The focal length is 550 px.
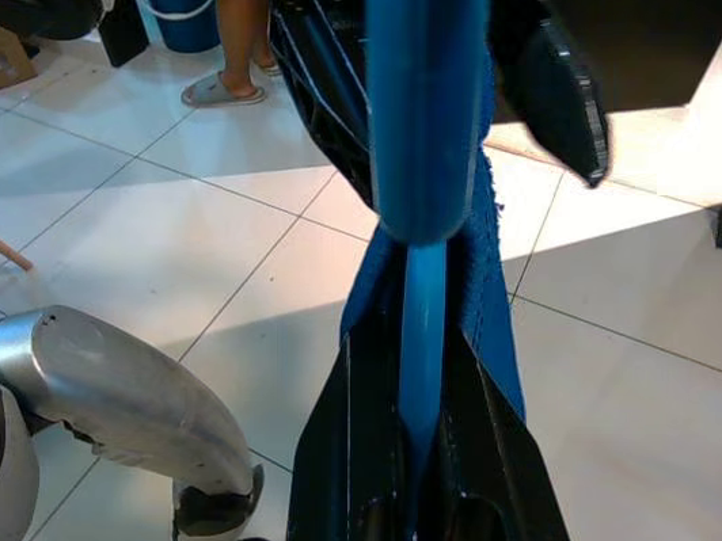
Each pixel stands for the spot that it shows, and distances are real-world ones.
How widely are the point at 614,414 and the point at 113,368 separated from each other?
874 millimetres

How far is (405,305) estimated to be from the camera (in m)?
0.075

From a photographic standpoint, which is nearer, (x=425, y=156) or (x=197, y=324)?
(x=425, y=156)

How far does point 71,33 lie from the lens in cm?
28.9

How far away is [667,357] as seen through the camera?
3.411 ft

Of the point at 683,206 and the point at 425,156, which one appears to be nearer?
the point at 425,156

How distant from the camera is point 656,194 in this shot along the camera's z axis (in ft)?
4.285

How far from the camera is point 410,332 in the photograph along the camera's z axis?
73 mm

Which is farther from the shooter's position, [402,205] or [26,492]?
[26,492]

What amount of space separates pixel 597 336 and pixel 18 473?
3.315 feet

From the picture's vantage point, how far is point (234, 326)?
1108 millimetres

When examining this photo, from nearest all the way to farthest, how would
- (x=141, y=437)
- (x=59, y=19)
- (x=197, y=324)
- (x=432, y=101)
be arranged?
(x=432, y=101) < (x=59, y=19) < (x=141, y=437) < (x=197, y=324)

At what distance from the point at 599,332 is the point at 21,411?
100.6cm

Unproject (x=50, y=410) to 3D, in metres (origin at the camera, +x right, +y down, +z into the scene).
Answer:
(-0.200, 0.090, 0.353)

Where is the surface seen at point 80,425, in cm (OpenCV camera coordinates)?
(-19.4, 10.7, 38.0)

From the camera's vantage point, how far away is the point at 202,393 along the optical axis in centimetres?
46.7

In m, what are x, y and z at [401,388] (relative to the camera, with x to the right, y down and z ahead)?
(0.005, 0.015, 0.073)

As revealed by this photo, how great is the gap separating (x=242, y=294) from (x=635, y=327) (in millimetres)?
794

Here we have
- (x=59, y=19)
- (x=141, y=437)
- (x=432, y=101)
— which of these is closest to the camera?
(x=432, y=101)

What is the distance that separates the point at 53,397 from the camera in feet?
1.143

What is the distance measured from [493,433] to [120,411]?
381 millimetres

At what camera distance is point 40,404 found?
0.348m
